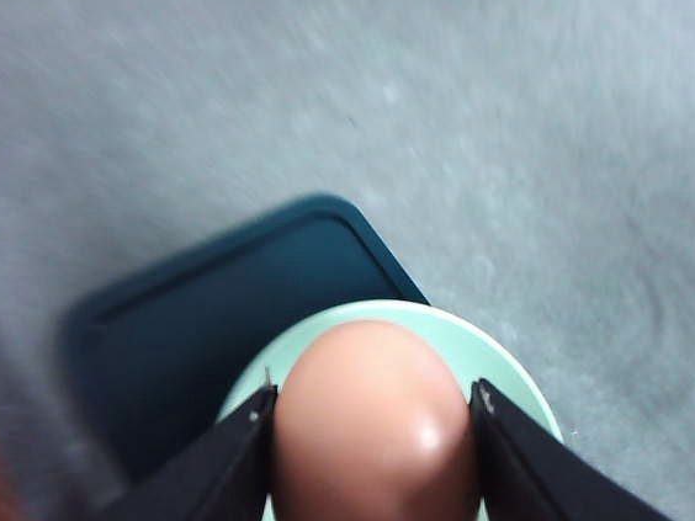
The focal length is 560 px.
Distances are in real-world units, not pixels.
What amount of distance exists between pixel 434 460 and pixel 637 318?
0.283 metres

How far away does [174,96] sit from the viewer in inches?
13.83

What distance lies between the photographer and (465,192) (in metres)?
0.356

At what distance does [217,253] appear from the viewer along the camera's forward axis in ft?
0.985

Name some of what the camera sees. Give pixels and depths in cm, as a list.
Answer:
- green bowl (494,365): 24.2 cm
- tray (202,328): 28.2 cm
- egg (376,444): 10.1 cm

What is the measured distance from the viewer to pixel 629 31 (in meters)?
0.468

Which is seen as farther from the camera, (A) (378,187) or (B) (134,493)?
(A) (378,187)

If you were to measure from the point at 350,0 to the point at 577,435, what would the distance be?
0.339m

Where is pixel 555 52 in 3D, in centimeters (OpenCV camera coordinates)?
(16.4, -16.5, 43.7)

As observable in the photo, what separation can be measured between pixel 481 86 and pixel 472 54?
0.104 ft

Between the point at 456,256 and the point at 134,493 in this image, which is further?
the point at 456,256

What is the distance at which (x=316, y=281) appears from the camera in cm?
30.5

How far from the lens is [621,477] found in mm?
286

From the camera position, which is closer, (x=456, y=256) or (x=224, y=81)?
(x=456, y=256)

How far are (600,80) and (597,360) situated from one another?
23.6cm

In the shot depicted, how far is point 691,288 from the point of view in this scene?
0.353m

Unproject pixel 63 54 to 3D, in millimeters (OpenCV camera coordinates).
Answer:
(-170, -124, 350)

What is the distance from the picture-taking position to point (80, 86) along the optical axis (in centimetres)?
34.1
